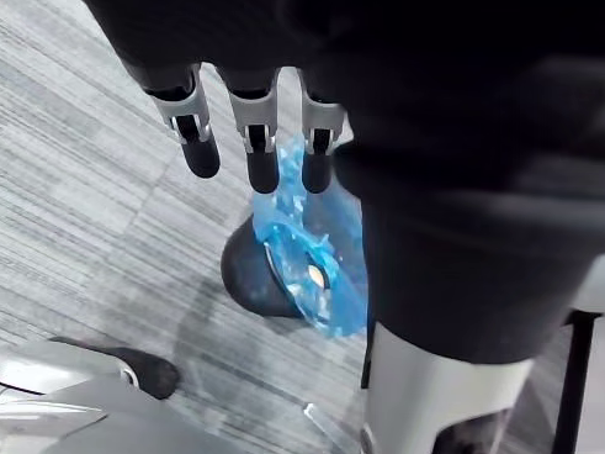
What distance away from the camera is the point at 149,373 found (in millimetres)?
506

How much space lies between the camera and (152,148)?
58.1 cm

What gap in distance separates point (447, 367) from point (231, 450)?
0.16 meters

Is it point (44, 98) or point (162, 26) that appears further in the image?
point (44, 98)

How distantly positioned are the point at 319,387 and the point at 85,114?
0.55 m

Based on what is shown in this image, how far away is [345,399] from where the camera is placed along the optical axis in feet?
2.08

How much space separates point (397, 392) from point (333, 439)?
0.62 m

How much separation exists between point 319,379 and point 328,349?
50mm

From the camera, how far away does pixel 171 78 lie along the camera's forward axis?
4.22 inches

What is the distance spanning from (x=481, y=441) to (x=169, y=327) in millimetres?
527

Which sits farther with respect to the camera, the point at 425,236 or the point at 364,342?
the point at 364,342

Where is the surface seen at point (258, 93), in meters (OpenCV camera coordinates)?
(-0.016, -0.048, 0.138)

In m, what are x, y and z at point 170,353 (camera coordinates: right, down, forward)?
(-0.186, 0.180, 0.542)

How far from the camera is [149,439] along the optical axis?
0.17m

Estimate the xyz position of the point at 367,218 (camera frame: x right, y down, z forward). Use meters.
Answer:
(0.013, -0.002, 0.071)

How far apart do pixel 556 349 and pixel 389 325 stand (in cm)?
104.5

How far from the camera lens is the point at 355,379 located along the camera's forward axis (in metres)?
0.65

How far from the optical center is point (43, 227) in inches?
20.21

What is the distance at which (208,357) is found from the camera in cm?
56.1

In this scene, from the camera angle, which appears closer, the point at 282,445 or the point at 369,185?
the point at 369,185

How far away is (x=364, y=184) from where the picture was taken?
2.63 inches
